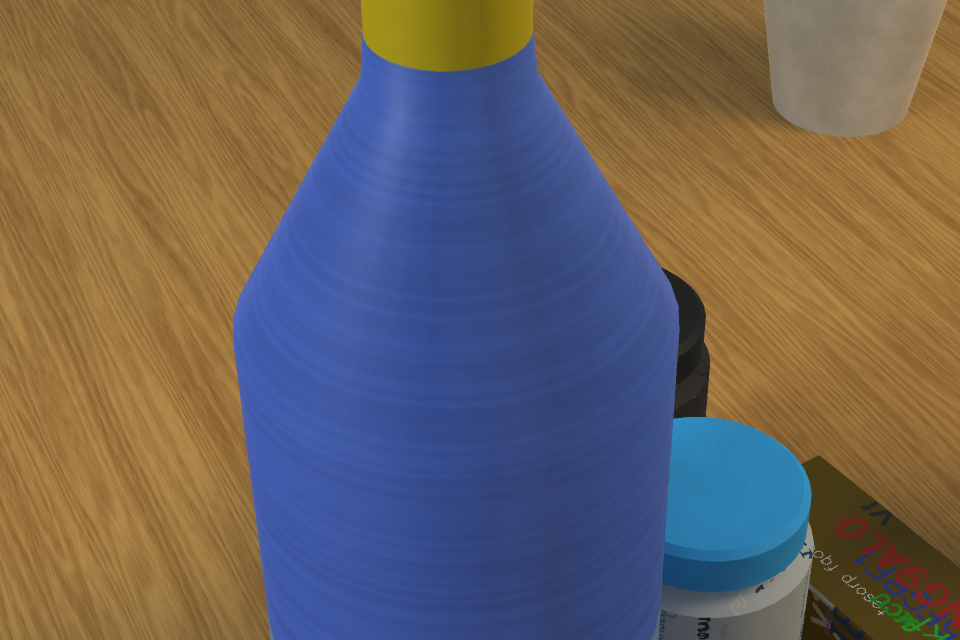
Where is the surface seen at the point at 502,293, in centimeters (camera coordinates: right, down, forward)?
(0.4, -0.5, 30.9)

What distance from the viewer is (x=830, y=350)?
0.71m

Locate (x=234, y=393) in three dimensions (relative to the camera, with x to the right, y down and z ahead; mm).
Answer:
(-96, 29, 692)

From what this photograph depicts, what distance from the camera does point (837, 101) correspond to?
2.695 ft

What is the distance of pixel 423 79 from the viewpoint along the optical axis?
0.30 metres

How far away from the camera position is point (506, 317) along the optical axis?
310 mm

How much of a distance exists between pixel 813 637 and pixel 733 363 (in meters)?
0.16

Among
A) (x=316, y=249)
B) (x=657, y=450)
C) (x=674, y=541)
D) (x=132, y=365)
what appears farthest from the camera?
(x=132, y=365)

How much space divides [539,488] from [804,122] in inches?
21.74

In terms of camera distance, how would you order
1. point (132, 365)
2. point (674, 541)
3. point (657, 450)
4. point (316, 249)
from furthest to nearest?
point (132, 365) > point (674, 541) > point (657, 450) > point (316, 249)

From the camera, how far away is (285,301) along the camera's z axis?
325 millimetres

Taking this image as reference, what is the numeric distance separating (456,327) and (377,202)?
0.03 meters

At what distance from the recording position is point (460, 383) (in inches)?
12.24

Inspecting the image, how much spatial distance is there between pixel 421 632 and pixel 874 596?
0.821ft

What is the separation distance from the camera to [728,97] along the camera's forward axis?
0.87 metres

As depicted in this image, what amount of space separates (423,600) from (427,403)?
45mm

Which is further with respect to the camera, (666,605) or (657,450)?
(666,605)

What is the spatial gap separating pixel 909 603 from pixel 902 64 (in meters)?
0.34

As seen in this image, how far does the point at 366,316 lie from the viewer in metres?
0.31

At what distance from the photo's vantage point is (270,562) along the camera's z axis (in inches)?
14.28

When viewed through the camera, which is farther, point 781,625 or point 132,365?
point 132,365

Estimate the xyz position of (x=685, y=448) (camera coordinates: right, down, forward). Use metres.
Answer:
(0.055, 0.035, 0.474)

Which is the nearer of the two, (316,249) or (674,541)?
(316,249)
